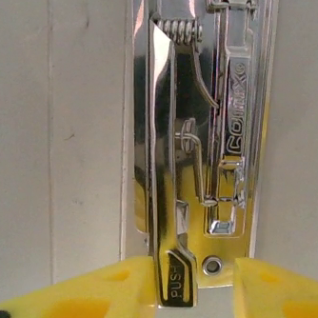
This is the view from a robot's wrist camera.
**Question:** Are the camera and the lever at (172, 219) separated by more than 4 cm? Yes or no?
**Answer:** yes

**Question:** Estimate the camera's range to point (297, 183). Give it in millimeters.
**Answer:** about 97 mm

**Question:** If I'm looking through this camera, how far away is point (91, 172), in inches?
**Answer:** about 4.0 in

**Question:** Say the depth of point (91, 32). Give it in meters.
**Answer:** about 0.094 m

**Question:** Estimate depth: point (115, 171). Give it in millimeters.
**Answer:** about 101 mm

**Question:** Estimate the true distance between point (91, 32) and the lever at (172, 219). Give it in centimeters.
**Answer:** about 5.0 cm

